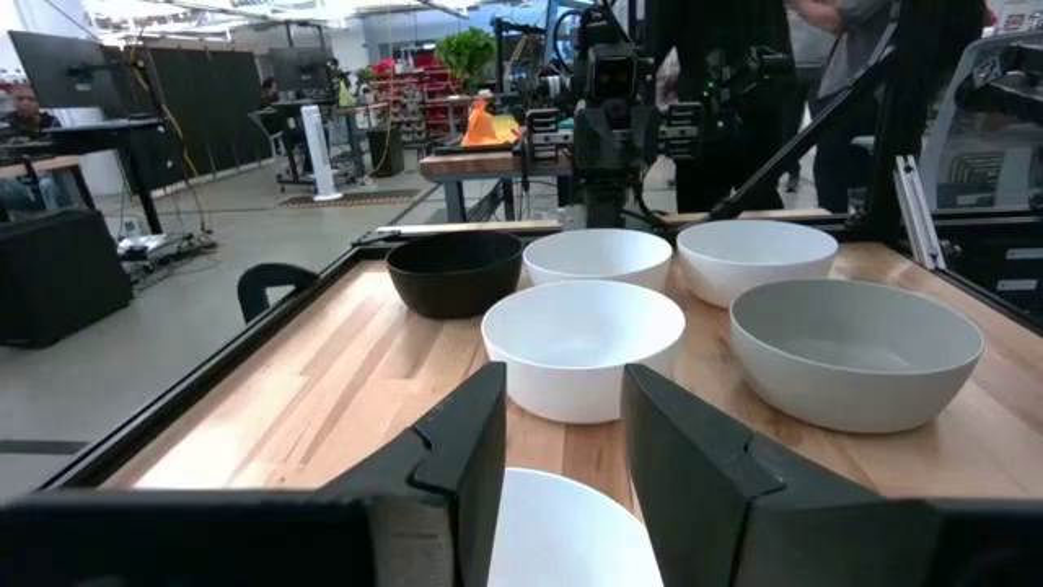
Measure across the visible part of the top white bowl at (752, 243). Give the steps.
Actual span ≈ 15.8 cm
Edges: (685, 272), (831, 236)
Span in the image = √((831 - 685)² + (272 - 236)²) = 150 px
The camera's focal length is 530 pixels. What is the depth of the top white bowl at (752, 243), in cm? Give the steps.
Distance = focal length · actual span / span in the image = 530 · 15.8 / 150 = 55.8 cm
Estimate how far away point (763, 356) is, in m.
0.361
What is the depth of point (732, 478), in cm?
6.3
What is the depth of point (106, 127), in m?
3.416
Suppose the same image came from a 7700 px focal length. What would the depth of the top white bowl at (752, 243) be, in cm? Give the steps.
Distance = focal length · actual span / span in the image = 7700 · 15.8 / 150 = 811.1 cm
